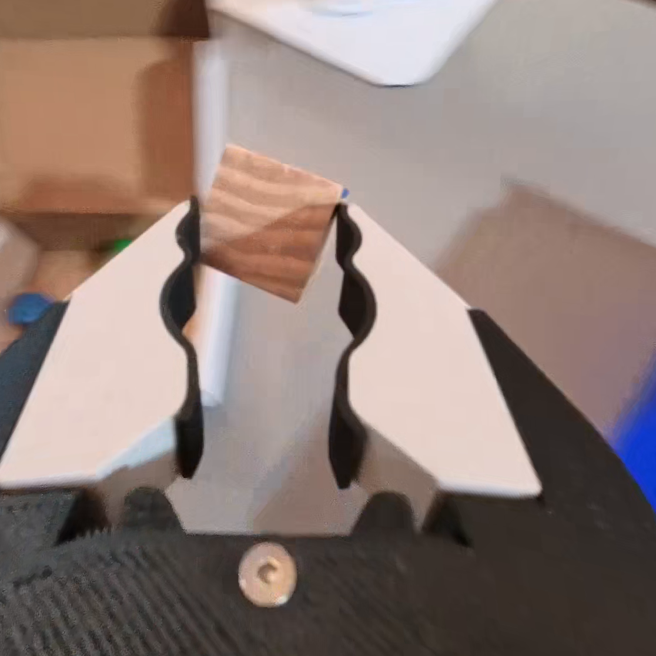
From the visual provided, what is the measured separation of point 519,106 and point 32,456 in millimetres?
405

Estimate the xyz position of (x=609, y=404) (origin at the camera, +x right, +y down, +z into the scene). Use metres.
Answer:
(0.160, 0.039, 0.310)

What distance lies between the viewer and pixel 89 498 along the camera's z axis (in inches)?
2.50

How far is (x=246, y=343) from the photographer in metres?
0.310

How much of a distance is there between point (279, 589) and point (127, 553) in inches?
0.68

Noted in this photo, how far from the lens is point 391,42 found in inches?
14.82

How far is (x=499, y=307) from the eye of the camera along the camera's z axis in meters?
0.324

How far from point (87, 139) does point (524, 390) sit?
27.3cm

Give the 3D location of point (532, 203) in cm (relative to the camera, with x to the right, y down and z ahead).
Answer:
(14.2, -9.1, 34.4)

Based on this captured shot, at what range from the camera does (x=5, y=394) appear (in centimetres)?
7.1

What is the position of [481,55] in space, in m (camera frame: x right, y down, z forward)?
(0.126, -0.229, 0.379)

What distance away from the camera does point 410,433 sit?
7.4 centimetres

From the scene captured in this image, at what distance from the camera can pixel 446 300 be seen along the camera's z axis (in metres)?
0.098

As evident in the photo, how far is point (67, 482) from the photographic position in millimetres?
63

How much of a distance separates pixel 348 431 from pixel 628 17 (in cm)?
48.8

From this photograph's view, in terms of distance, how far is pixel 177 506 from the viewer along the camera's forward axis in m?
0.284
